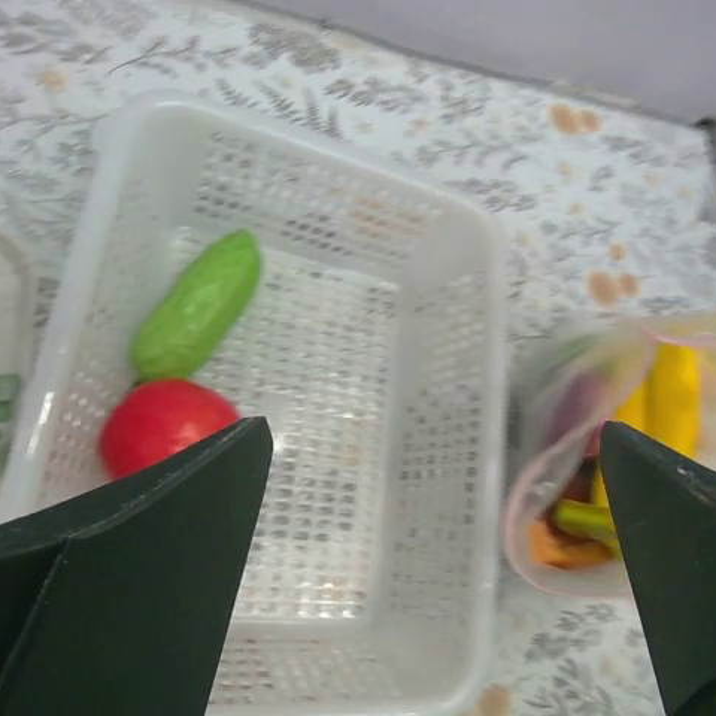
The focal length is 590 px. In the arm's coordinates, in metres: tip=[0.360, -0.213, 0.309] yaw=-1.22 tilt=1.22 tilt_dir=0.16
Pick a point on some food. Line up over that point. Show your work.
Food: at (167, 413)
Spot straight below the gripper: (235, 497)
Offset right in the image ≈ -0.053 m
Offset up in the image ≈ 0.039 m
Image right, in the arm's axes = (cos(yaw), sin(yaw)) = (cos(-1.22), sin(-1.22)) = (0.344, -0.939)
Image up, in the arm's axes = (-sin(yaw), cos(yaw)) = (0.939, 0.344)
Move = offset right · image right + offset up · image up = -0.053 · (0.344, -0.939) + 0.039 · (0.939, 0.344) = (0.018, 0.063) m
Goal = tip + move = (0.360, -0.213) + (0.018, 0.063) = (0.378, -0.150) m
Distance to move = √(0.018² + 0.063²) = 0.066 m
Lined up before the move (within 0.02 m)? 0.066 ≥ 0.02, so no
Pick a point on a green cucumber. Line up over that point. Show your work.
Green cucumber: at (184, 331)
Spot straight below the gripper: (235, 497)
Offset right in the image ≈ -0.049 m
Offset up in the image ≈ 0.097 m
Image right, in the arm's axes = (cos(yaw), sin(yaw)) = (cos(-1.22), sin(-1.22)) = (0.344, -0.939)
Image up, in the arm's axes = (-sin(yaw), cos(yaw)) = (0.939, 0.344)
Move = offset right · image right + offset up · image up = -0.049 · (0.344, -0.939) + 0.097 · (0.939, 0.344) = (0.074, 0.079) m
Goal = tip + move = (0.360, -0.213) + (0.074, 0.079) = (0.434, -0.134) m
Distance to move = √(0.074² + 0.079²) = 0.108 m
Lined up before the move (within 0.02 m)? 0.108 ≥ 0.02, so no
